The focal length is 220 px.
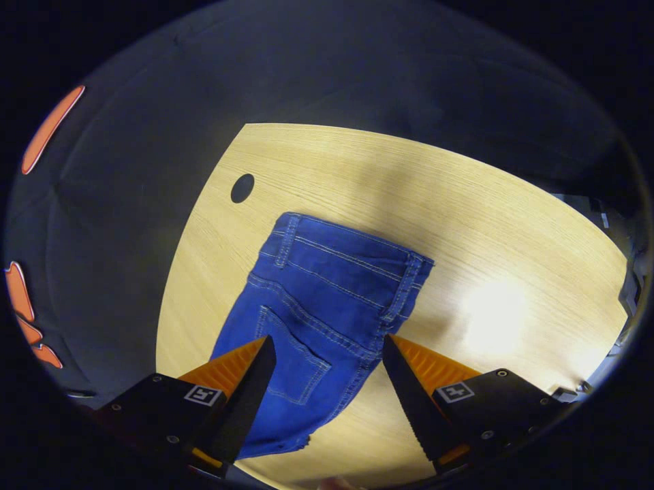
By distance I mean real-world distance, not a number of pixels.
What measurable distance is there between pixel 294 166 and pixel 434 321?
0.935 ft

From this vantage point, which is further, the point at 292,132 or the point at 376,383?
the point at 292,132

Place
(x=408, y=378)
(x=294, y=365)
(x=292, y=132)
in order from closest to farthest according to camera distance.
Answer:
(x=408, y=378), (x=294, y=365), (x=292, y=132)

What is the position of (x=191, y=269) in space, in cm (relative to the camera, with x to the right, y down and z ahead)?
(-26.9, 5.4, 37.2)

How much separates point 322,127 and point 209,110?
0.817ft

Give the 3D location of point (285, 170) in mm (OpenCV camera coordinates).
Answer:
(-62, -127, 306)

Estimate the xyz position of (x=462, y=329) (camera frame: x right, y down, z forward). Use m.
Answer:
(0.122, 0.085, 0.156)

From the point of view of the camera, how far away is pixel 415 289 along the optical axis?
0.602ft

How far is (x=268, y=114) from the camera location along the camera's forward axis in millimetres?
407

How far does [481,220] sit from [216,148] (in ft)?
1.613

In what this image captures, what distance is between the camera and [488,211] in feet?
0.546

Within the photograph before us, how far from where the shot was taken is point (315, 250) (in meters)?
0.229

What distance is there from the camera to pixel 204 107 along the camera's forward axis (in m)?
0.297

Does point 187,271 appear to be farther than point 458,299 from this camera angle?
Yes

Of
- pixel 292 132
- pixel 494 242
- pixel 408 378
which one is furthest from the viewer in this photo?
pixel 292 132

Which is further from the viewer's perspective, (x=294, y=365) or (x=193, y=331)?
(x=193, y=331)

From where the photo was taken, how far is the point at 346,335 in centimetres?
19.1

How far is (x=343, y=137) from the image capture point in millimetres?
271

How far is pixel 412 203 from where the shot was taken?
0.207 meters

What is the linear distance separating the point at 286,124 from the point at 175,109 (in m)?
0.225

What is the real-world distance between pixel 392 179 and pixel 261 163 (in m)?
0.230

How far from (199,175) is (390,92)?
0.470 m

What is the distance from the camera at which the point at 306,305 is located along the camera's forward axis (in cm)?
22.1
